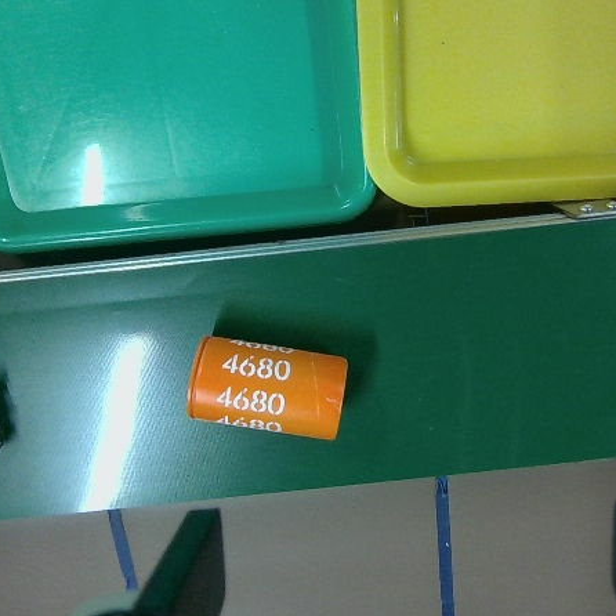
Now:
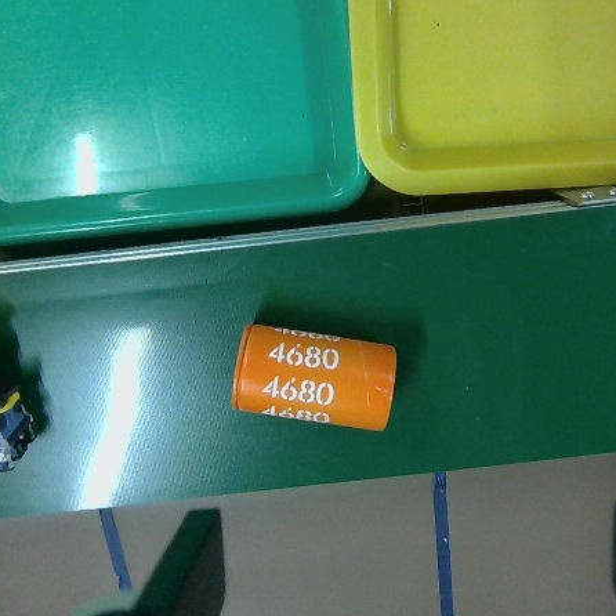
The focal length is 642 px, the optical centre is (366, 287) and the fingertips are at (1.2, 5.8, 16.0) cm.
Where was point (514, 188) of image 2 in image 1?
[516, 201]
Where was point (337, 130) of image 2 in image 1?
[345, 143]
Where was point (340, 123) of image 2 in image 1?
[347, 136]
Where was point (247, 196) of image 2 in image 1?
[256, 207]
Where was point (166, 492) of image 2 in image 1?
[153, 496]
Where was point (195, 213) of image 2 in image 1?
[201, 223]
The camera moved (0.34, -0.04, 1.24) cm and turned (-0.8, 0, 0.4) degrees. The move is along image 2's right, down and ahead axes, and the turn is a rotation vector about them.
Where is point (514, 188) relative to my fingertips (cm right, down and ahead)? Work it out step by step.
Same point in image 1: (516, 201)
Lens distortion: small
With the camera's turn undone = (516, 201) rotated by (0.8, 0, -0.4) degrees = (516, 191)
Disparity in y = 191 - 188 = 3 px, too small to triangulate
Depth by eye: about 37.0 cm
Right of the camera = (x - centre x) * depth / focal length = (514 - 366) * 37.0 / 642 = 8.5 cm
Down from the camera = (y - centre y) * depth / focal length = (188 - 287) * 37.0 / 642 = -5.7 cm
Offset = (right, down, depth) - fingertips = (8.5, -5.7, 37.0) - (1.2, 5.8, 16.0) = (7.3, -11.5, 21.0) cm
Would closing now pinch that exact spot? no
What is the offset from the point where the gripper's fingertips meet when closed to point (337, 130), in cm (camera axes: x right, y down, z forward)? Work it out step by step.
Same point in image 1: (345, 143)
Lens distortion: small
With the camera's turn undone = (345, 143) rotated by (0.8, 0, -0.4) degrees = (344, 134)
Disparity in x = 344 - 337 = 7 px, too small to triangulate
Depth by eye: about 37.8 cm
Right of the camera = (x - centre x) * depth / focal length = (337 - 366) * 37.8 / 642 = -1.7 cm
Down from the camera = (y - centre y) * depth / focal length = (130 - 287) * 37.8 / 642 = -9.2 cm
Offset = (right, down, depth) - fingertips = (-1.7, -9.2, 37.8) - (1.2, 5.8, 16.0) = (-2.9, -15.0, 21.8) cm
Would closing now pinch that exact spot? no
